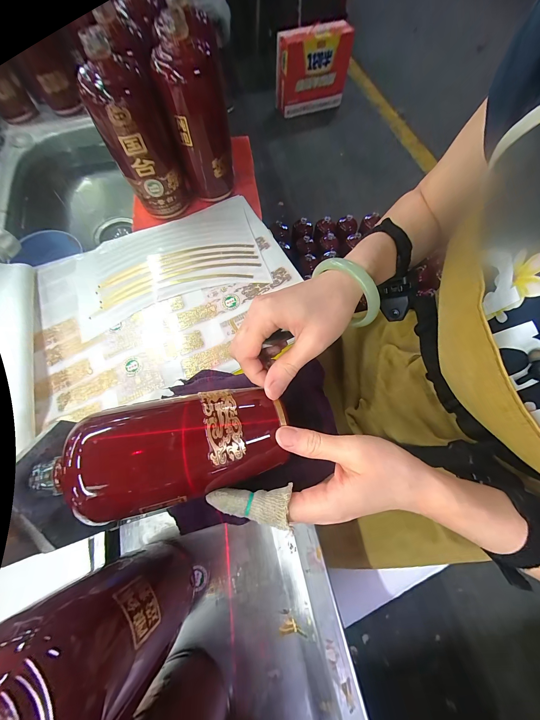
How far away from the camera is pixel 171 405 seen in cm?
21.7

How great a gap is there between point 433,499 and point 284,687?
215 mm

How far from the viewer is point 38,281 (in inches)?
14.75

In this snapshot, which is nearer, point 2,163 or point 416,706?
point 2,163

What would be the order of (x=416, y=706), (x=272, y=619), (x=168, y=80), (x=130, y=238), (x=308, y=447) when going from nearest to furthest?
(x=308, y=447) < (x=272, y=619) < (x=168, y=80) < (x=130, y=238) < (x=416, y=706)

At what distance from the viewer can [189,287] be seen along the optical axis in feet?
1.21

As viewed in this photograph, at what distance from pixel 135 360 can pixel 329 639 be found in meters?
0.35

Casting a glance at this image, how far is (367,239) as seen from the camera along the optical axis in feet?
0.92

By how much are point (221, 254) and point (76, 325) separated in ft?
0.74

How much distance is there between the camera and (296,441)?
0.661 ft

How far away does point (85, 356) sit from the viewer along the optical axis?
33.6 centimetres

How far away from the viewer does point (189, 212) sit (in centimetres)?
42.8

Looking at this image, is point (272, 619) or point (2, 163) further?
point (2, 163)

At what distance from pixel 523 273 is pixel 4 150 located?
2.849 feet

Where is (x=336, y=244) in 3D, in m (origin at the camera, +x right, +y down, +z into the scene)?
(0.264, -0.456, 1.013)

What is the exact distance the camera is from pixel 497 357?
0.505 ft

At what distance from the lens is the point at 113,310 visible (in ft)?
1.17

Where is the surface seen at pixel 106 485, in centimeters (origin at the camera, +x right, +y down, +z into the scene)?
(-11.6, 8.9, 18.2)

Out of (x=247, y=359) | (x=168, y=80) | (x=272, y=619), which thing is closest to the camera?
(x=247, y=359)

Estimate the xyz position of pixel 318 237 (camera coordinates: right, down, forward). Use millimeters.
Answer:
(192, -487, 1014)

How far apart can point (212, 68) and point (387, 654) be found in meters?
1.37

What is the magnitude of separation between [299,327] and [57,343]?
33.7cm

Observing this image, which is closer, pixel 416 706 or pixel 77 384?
pixel 77 384
